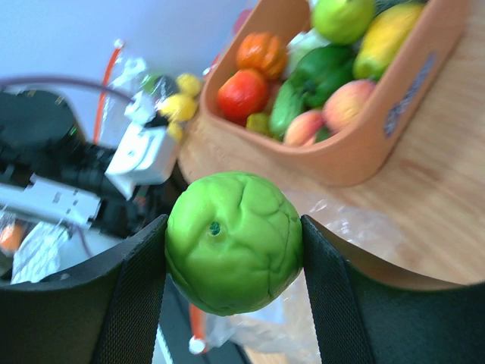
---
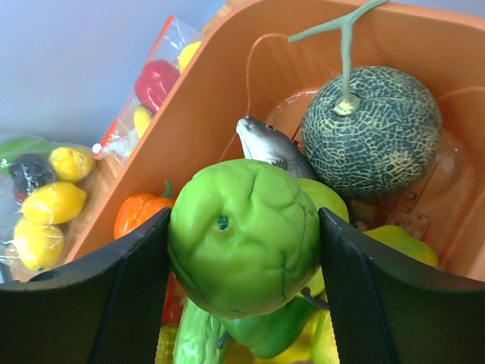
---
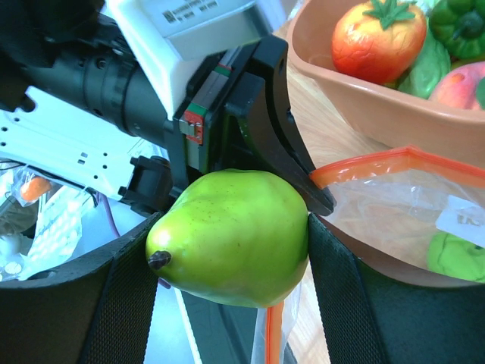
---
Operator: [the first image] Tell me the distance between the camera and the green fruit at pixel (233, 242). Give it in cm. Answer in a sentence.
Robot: The green fruit at pixel (233, 242) is at a depth of 11.2 cm.
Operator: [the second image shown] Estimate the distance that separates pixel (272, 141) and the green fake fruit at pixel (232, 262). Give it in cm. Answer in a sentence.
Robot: The distance separating pixel (272, 141) and the green fake fruit at pixel (232, 262) is roughly 17.5 cm.
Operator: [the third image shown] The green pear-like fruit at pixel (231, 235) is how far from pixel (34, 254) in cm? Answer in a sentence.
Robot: As the crow flies, pixel (34, 254) to the green pear-like fruit at pixel (231, 235) is 96.5 cm.
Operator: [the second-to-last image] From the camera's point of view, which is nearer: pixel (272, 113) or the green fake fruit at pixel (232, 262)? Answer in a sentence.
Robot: Comparing pixel (272, 113) with the green fake fruit at pixel (232, 262), the nearer to the camera is the green fake fruit at pixel (232, 262).
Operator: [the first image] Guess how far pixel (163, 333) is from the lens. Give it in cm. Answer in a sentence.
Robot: As far as I can tell, pixel (163, 333) is 53.1 cm from the camera.
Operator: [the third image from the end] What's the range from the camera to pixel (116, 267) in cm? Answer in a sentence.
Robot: From where the picture was taken, pixel (116, 267) is about 8.0 cm away.
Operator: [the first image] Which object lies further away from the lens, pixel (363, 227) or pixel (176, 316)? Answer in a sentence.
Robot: Of pixel (363, 227) and pixel (176, 316), the one with the larger depth is pixel (176, 316).
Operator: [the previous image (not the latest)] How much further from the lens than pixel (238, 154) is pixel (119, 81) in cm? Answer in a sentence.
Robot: Relative to the camera, pixel (119, 81) is deeper than pixel (238, 154) by 19.6 cm.
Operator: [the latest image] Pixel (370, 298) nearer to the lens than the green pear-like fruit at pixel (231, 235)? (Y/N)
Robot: Y
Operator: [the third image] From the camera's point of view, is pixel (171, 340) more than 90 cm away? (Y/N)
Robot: N
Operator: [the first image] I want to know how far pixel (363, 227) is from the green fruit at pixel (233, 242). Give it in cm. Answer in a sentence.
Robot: The real-world distance between pixel (363, 227) and the green fruit at pixel (233, 242) is approximately 35.2 cm.
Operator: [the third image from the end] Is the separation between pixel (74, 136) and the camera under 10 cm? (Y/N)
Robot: N
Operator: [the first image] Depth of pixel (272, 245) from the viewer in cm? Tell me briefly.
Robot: In camera coordinates, pixel (272, 245) has a depth of 11.4 cm.
